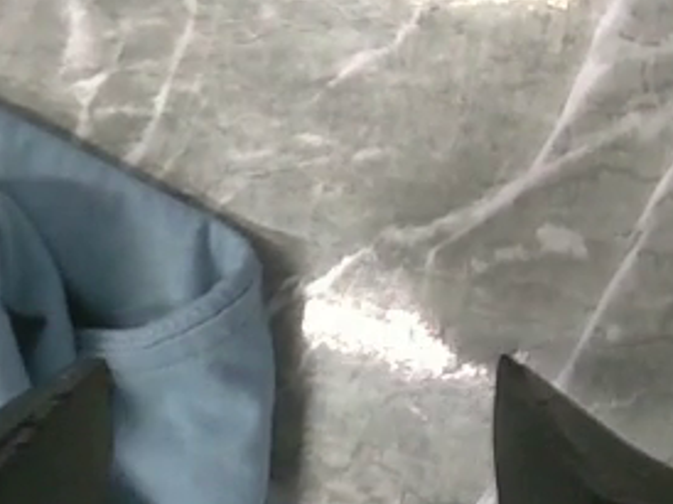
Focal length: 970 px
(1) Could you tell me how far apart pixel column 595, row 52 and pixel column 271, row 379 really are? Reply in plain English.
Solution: Close to 8.9 cm.
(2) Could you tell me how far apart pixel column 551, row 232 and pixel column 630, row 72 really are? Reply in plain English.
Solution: Close to 3.0 cm.
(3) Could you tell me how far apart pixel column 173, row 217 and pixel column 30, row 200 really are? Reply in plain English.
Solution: Close to 3.2 cm.
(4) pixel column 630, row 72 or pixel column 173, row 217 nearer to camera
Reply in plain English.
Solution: Pixel column 630, row 72 is closer to the camera.
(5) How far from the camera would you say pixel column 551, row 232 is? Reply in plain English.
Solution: I'd say 17.2 cm.
